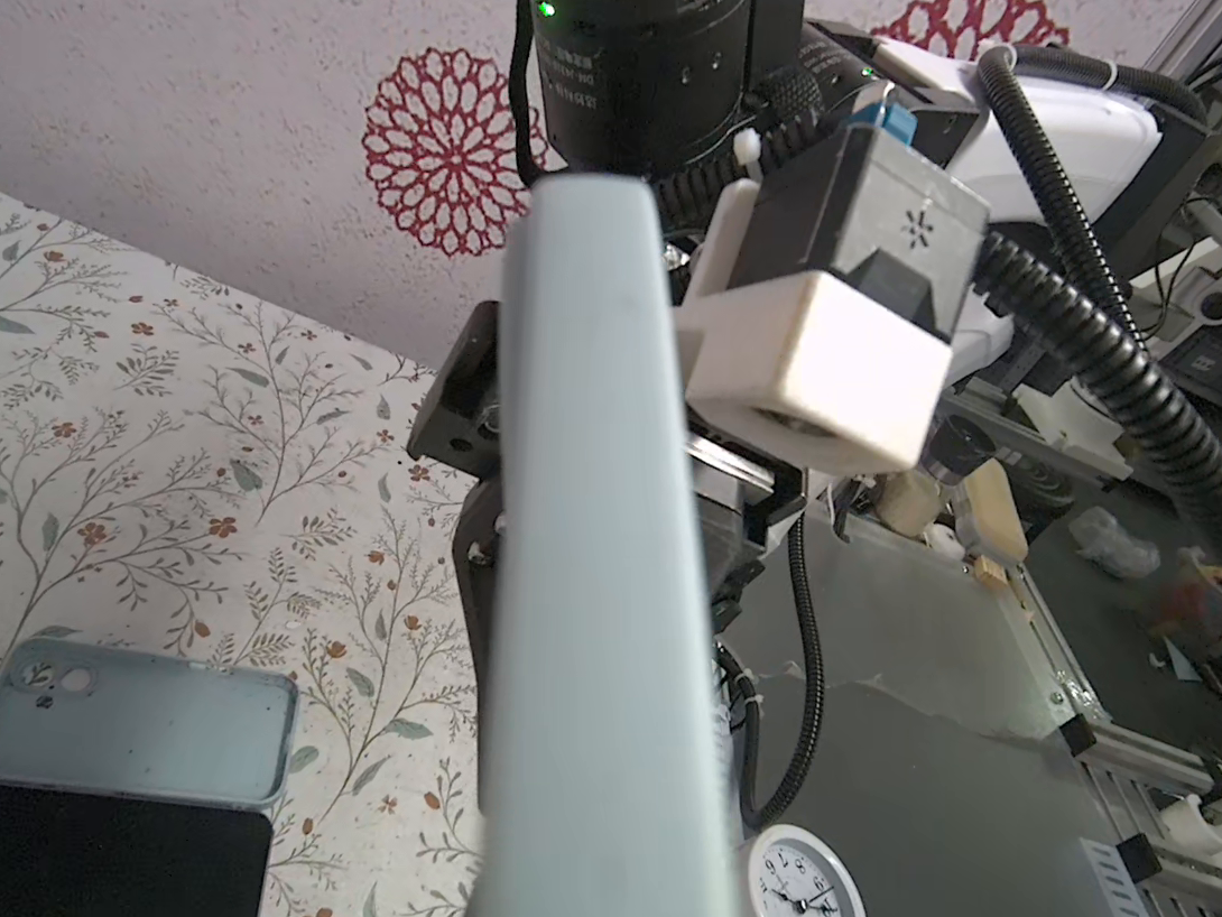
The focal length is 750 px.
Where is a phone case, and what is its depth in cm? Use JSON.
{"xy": [118, 722], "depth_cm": 40.2}
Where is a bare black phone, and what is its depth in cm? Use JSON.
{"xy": [43, 876], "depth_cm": 33.9}
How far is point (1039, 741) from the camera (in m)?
0.701
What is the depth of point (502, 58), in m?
0.635
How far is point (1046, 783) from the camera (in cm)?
66.4
